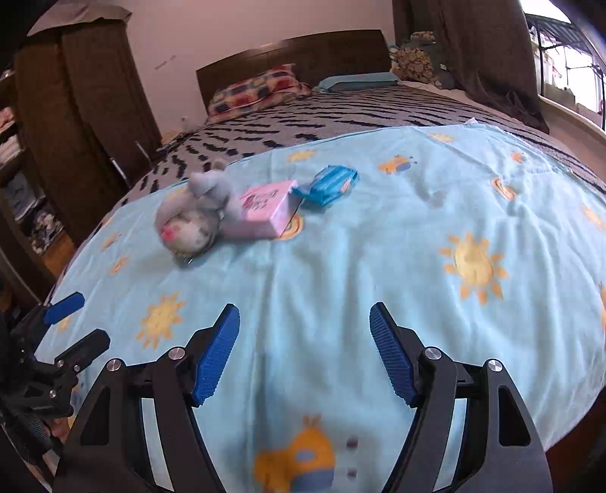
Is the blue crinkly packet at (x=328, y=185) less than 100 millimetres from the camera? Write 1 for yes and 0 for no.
0
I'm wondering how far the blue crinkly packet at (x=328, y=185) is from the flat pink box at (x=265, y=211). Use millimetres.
73 millimetres
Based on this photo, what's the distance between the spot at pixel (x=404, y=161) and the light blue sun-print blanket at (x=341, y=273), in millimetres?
226 millimetres
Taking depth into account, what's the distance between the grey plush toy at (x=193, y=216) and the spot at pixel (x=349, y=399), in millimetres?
216 millimetres
